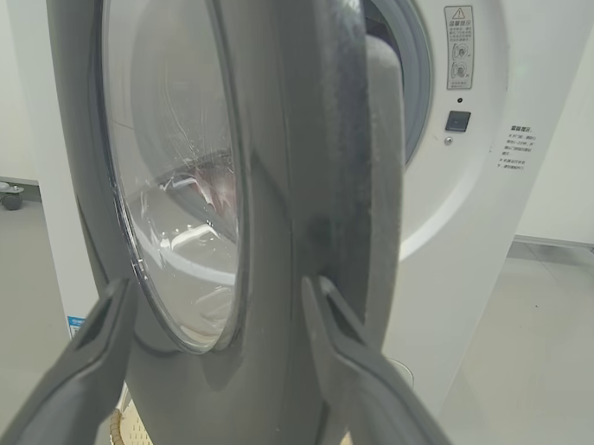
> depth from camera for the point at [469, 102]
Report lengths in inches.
Roughly 17.9 in from the viewpoint.
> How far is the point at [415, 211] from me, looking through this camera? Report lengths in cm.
Close to 50.4 cm.
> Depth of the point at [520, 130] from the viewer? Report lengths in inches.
It's about 18.0 in away.
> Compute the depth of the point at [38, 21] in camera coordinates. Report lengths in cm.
36.3 cm from the camera.
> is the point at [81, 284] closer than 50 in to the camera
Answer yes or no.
Yes.
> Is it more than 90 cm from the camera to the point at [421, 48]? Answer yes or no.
No.
